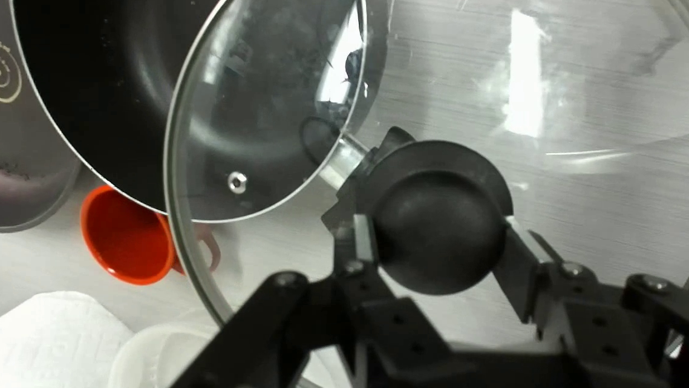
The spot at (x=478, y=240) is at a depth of 15.1 centimeters.
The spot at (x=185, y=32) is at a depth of 38.6 centimeters.
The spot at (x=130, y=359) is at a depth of 49.6 centimeters.
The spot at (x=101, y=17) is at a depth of 37.0 centimeters.
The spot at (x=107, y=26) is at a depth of 37.7 centimeters.
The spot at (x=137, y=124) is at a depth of 38.9 centimeters.
